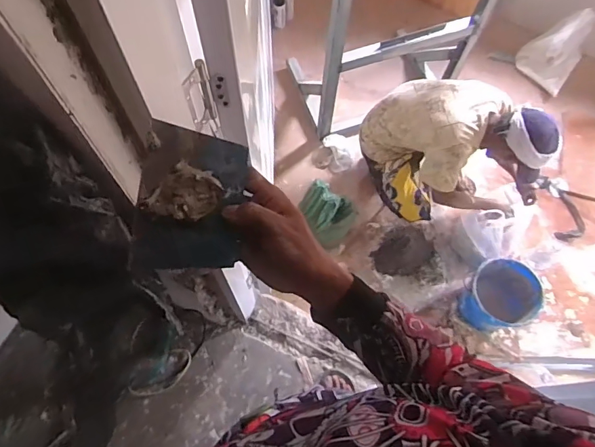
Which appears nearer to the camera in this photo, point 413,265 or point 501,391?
point 501,391

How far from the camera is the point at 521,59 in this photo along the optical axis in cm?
236.3

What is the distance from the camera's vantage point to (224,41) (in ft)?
1.63

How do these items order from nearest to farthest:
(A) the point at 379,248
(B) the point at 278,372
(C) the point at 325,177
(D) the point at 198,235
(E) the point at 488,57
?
(D) the point at 198,235 < (B) the point at 278,372 < (A) the point at 379,248 < (C) the point at 325,177 < (E) the point at 488,57

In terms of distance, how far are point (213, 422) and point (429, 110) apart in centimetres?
125.4

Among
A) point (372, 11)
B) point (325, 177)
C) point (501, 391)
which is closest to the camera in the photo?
point (501, 391)

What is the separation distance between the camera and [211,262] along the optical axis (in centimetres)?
45.1

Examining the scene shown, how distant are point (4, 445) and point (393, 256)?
4.858 feet

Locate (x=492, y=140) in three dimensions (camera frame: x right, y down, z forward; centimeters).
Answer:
(66.6, -28.5, 149.3)

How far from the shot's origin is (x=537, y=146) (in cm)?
148.8

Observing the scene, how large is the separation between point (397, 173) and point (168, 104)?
1.43m

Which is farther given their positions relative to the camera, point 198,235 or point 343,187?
point 343,187

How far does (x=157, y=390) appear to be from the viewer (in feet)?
4.60

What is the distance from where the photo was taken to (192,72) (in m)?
0.52

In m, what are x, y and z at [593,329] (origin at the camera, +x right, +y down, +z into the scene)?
(1.374, 0.494, 2.033)

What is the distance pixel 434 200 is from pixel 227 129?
136.0cm

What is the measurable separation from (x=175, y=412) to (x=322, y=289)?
3.797ft

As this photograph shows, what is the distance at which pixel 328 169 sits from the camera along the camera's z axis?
204.7 centimetres

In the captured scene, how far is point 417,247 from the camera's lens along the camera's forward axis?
1900 millimetres

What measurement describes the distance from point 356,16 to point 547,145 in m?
1.29

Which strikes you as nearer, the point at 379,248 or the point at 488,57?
the point at 379,248

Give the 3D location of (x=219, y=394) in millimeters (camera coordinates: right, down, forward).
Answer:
(-249, 544, 1400)

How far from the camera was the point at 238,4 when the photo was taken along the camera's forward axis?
121.4cm
